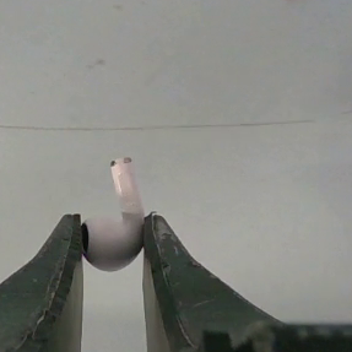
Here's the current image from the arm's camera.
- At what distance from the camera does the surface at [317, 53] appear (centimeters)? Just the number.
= 24.0
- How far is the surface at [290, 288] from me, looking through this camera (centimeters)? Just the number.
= 27.5
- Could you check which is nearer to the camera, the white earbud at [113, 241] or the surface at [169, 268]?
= surface at [169, 268]
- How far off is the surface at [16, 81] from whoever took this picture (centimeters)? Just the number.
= 23.1
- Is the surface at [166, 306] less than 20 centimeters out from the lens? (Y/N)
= Y
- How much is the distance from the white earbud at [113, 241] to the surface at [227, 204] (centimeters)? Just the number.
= 13.2
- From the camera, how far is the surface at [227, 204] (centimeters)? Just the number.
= 25.8
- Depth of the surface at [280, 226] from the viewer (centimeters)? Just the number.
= 26.4
